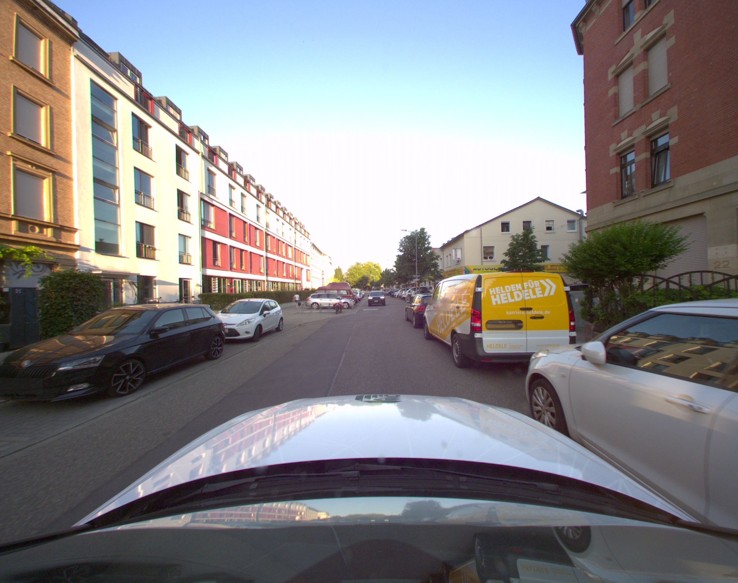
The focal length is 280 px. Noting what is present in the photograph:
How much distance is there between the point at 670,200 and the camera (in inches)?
413

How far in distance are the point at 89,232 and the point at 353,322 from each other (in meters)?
15.4

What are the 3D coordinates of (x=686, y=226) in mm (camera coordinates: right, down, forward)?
(11529, -2292, 10177)

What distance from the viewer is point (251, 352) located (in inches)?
320

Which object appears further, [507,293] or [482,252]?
[482,252]

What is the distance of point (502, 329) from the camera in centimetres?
469

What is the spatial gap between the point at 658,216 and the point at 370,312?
15.5m

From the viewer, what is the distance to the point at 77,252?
47.8ft

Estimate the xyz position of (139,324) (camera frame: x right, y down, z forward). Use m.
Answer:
(-5.25, 0.77, 6.19)

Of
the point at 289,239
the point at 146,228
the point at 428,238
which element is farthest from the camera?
the point at 289,239

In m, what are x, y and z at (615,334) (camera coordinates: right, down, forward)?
(1.92, 0.35, 2.20)

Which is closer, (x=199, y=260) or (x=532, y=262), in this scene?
(x=199, y=260)

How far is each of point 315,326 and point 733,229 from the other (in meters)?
15.4

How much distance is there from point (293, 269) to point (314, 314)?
119 ft

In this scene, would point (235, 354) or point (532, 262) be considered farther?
point (532, 262)

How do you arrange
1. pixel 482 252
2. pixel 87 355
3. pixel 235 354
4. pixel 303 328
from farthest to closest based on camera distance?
1. pixel 482 252
2. pixel 303 328
3. pixel 235 354
4. pixel 87 355

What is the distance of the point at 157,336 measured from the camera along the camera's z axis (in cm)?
533

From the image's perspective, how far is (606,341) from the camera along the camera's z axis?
2.33m

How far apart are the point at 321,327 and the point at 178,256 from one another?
53.9 feet

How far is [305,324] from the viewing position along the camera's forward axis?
14.9m

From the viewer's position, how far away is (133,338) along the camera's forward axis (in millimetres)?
4934

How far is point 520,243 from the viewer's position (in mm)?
28094

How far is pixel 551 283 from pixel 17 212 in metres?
20.5
